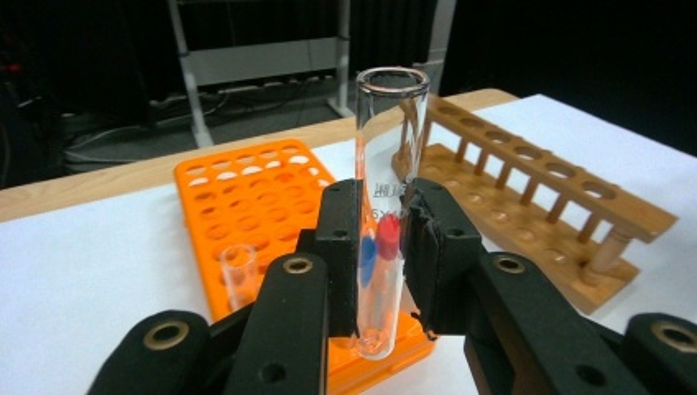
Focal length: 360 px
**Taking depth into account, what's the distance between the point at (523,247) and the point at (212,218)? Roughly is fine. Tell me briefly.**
About 256 millimeters.

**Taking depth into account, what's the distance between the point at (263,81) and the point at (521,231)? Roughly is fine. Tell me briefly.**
About 2151 millimeters.

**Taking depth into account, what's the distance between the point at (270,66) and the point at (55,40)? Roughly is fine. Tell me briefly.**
About 869 millimeters.

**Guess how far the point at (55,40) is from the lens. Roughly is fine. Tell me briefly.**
Depth: 1457 millimeters.

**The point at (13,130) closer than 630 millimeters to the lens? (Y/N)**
N

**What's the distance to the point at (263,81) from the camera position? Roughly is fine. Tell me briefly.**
2216 millimeters or so.

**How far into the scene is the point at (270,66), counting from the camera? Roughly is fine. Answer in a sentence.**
The depth is 1711 millimeters.

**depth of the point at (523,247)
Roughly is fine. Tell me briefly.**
304 millimeters, roughly.

